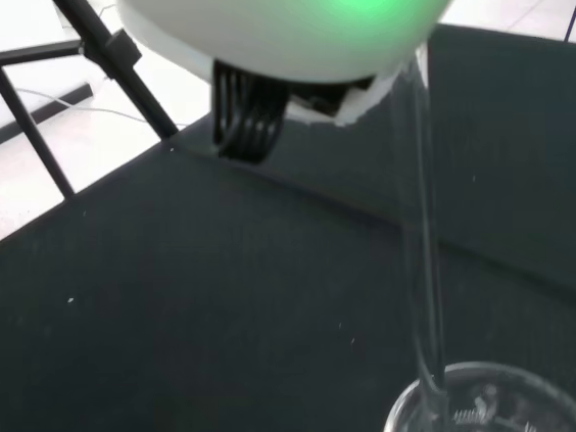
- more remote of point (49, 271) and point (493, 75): Point (493, 75).
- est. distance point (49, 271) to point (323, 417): 23.6 centimetres.
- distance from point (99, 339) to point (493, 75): 42.9 centimetres.
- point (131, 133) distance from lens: 212.2 centimetres.
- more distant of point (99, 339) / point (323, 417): Point (99, 339).
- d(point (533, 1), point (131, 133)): 173.0 centimetres.
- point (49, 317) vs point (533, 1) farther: Point (533, 1).
